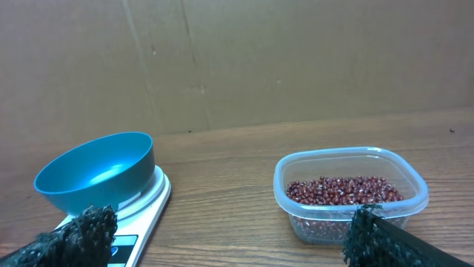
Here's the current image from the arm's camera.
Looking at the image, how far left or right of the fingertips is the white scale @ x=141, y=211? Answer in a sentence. The sideways correction needed to align the end effector with the white scale is 14.1 centimeters left.
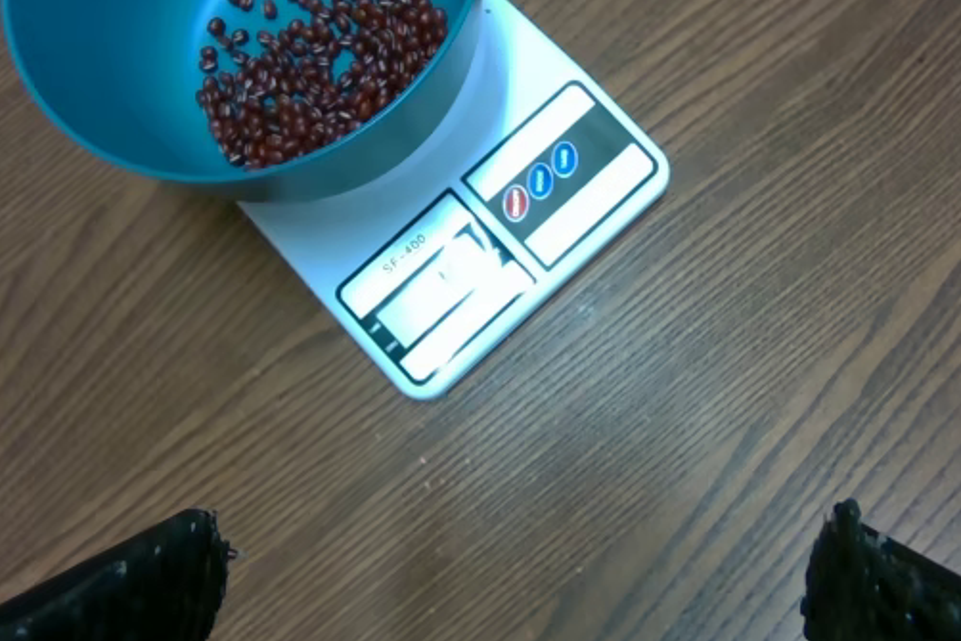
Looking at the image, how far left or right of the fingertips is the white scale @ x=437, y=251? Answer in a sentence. The sideways correction needed to align the end effector with the white scale is 3.8 centimeters left.
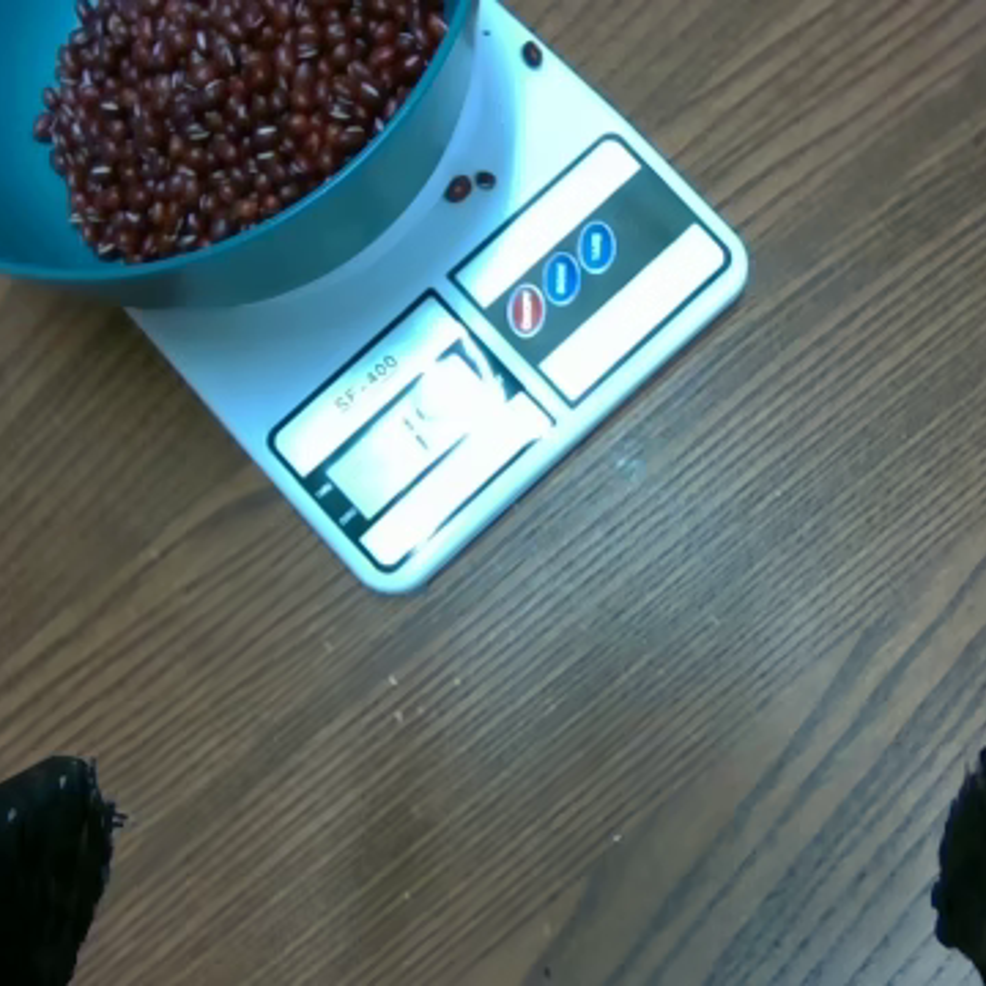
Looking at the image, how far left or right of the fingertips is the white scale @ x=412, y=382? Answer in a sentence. The sideways correction needed to align the end effector with the white scale is 3.8 centimeters left.
